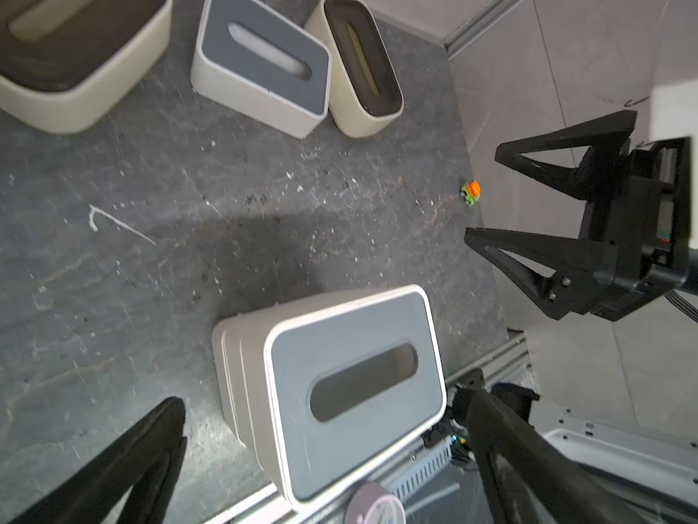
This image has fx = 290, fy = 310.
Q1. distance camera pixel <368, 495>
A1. 16.2 in.

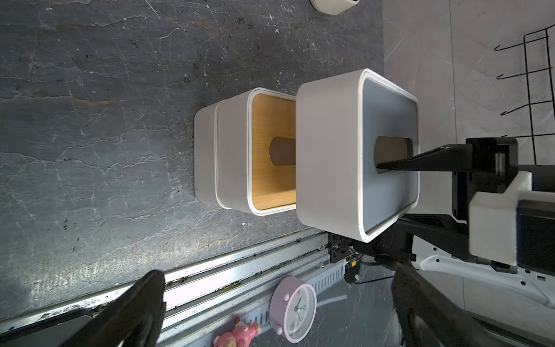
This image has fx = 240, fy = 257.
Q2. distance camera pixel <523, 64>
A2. 22.5 in.

